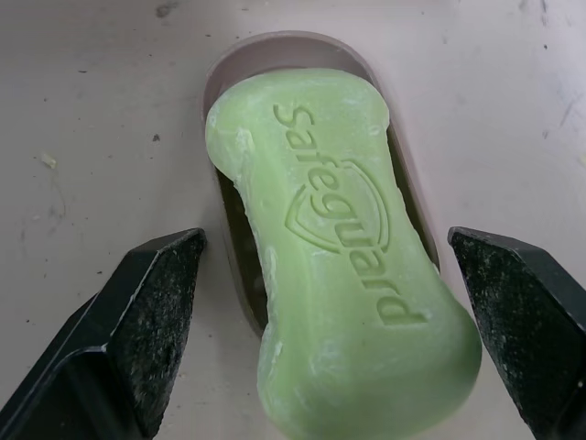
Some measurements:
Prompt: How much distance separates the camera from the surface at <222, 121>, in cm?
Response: The camera is separated from the surface at <222, 121> by 9.1 cm.

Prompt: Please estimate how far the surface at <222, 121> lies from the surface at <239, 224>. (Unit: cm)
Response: As the crow flies, the surface at <222, 121> to the surface at <239, 224> is 2.9 cm.

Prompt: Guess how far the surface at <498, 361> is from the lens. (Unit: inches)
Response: From the viewpoint of this photo, the surface at <498, 361> is 3.2 in away.

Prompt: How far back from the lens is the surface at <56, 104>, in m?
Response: In this image, the depth of the surface at <56, 104> is roughly 0.108 m.

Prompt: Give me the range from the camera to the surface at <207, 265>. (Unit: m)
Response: The surface at <207, 265> sits 0.101 m from the camera.

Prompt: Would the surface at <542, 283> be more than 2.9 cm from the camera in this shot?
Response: yep

